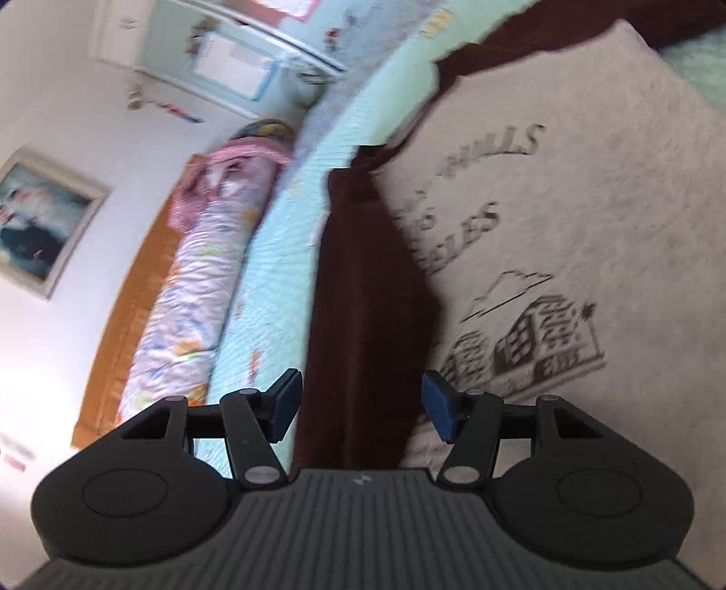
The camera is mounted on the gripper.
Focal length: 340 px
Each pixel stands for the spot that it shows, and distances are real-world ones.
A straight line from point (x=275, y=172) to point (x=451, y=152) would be 129 centimeters long.
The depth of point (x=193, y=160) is 167 centimeters.
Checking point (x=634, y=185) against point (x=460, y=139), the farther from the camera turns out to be point (x=460, y=139).
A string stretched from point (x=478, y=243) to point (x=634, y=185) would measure 10 centimeters.
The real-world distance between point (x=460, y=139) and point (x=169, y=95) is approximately 264 centimeters.
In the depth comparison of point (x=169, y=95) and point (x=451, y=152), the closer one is point (x=451, y=152).
